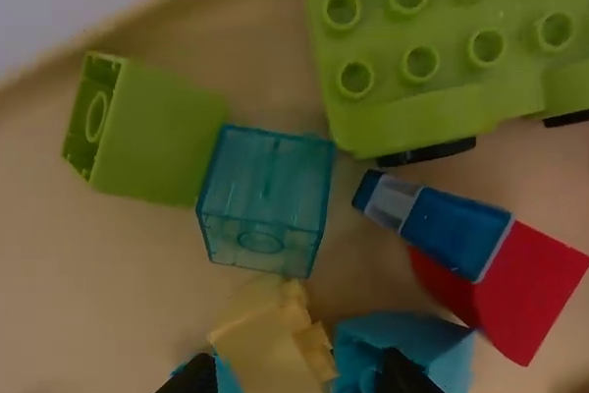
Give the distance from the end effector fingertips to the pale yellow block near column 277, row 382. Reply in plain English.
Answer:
Something like 0.01 m.
